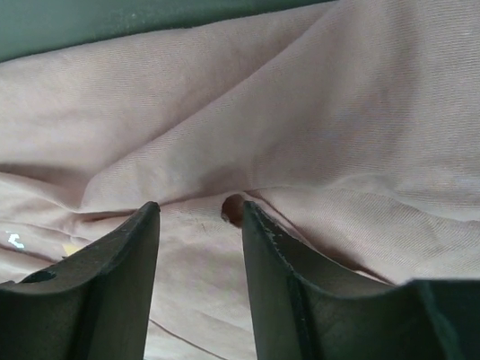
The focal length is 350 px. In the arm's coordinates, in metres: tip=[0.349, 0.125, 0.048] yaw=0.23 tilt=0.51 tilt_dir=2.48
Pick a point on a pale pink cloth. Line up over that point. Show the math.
Pale pink cloth: at (345, 113)
Going straight down, the gripper lands at: (201, 206)
Gap right in the image: about 0.050 m
Gap up in the image: about 0.045 m
Image right, in the arm's axes = (cos(yaw), sin(yaw)) = (cos(0.23), sin(0.23)) = (0.974, 0.228)
Image up, in the arm's axes = (-sin(yaw), cos(yaw)) = (-0.228, 0.974)
Move = gap right * image right + gap up * image up = 0.050 * (0.974, 0.228) + 0.045 * (-0.228, 0.974) = (0.038, 0.055) m
New position = tip + move = (0.349, 0.125) + (0.038, 0.055) = (0.387, 0.180) m
Distance to move = sqrt(0.038^2 + 0.055^2) = 0.067 m
Already lined up (within 0.02 m)? 0.067 >= 0.02, so no
